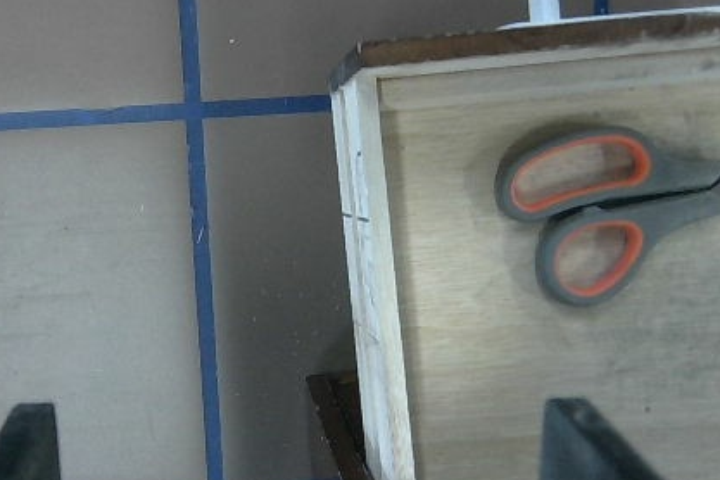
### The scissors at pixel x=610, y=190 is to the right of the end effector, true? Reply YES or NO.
YES

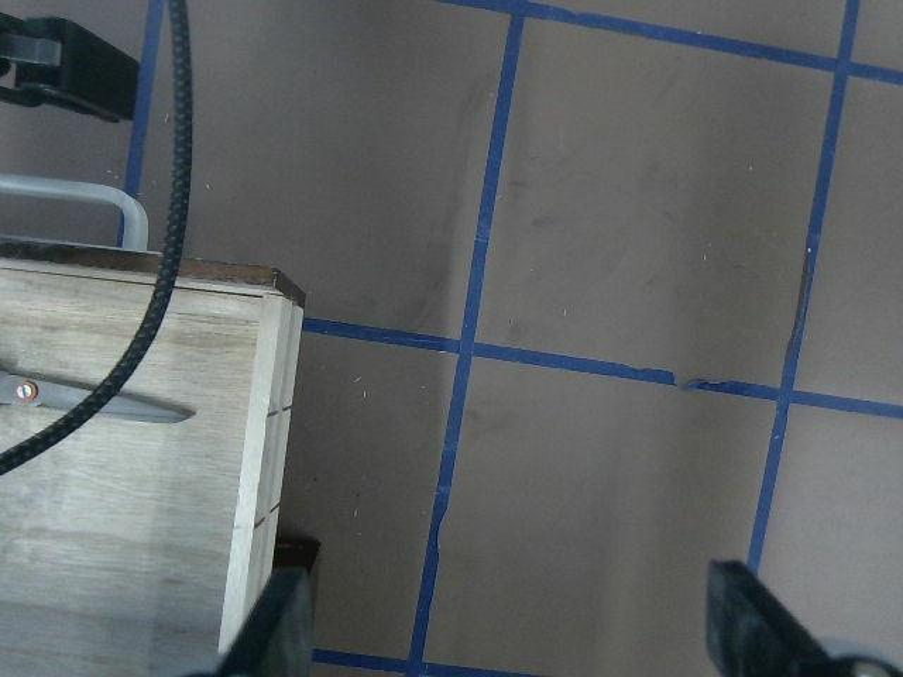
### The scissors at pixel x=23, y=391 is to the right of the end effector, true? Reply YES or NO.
NO

